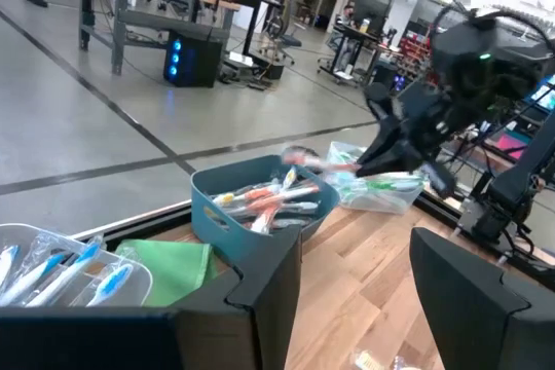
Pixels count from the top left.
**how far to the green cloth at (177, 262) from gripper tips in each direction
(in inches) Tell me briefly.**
Should be 7.0 inches to the left, 6.0 inches down and 9.0 inches forward.

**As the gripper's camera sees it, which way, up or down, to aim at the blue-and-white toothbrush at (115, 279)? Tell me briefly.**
Down.

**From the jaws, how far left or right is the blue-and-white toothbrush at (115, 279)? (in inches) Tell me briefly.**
7.0 inches to the left.

